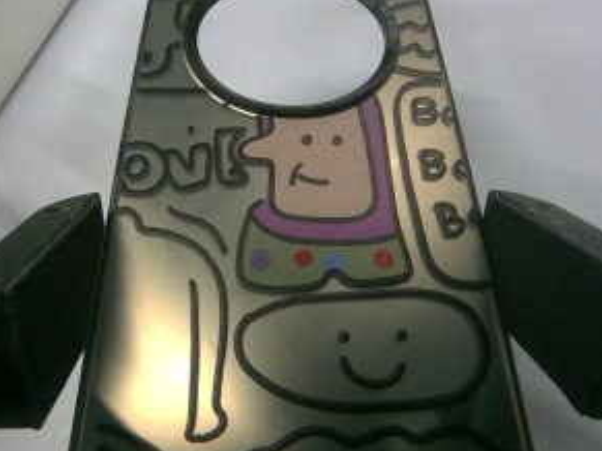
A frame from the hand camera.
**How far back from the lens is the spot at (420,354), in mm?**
76mm

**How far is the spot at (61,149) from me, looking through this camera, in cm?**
26.4cm

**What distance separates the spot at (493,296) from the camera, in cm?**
8.3cm

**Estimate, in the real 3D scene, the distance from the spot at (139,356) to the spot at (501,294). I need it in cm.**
6.8cm

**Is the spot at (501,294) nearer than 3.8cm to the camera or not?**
No

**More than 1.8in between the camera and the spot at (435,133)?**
Yes

